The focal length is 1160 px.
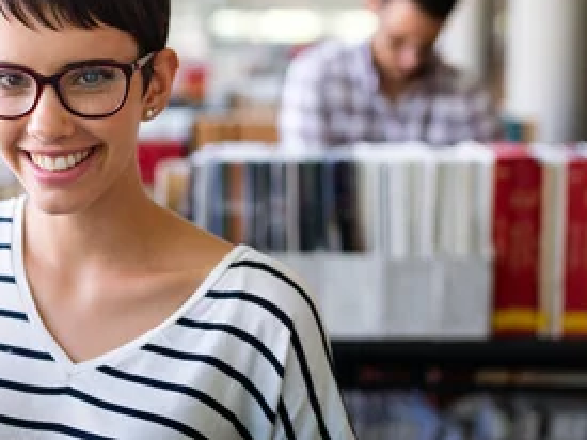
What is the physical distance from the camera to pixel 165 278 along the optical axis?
1188 millimetres

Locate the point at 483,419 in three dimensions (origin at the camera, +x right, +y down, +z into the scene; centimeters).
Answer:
(56, 59, 355)

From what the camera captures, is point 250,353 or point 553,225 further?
point 553,225

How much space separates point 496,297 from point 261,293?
1.72m

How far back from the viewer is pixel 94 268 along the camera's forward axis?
120 cm

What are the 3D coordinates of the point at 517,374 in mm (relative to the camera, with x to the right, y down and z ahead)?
(660, 458, 3542)

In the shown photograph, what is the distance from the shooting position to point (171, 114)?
5.68 m

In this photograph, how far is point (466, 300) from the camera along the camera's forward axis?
9.03ft

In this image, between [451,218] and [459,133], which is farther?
[459,133]

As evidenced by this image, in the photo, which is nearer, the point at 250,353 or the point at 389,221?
the point at 250,353

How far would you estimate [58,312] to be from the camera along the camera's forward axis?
1.18 metres

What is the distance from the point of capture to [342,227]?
8.94ft

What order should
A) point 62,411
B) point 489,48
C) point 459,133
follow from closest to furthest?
point 62,411, point 459,133, point 489,48

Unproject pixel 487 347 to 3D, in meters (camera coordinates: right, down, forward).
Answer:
(0.45, 0.30, 2.79)

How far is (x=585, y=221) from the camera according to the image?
2779mm

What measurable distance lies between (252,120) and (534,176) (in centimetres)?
306

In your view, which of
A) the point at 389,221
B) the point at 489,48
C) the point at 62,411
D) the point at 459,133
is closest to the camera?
the point at 62,411

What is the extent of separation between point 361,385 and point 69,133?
2.17 m

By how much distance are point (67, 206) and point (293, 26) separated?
2458 cm

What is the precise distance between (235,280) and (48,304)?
199 mm

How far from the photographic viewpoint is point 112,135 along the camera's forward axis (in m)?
1.10

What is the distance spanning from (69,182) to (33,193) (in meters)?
0.04

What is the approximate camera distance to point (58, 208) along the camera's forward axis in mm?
1111
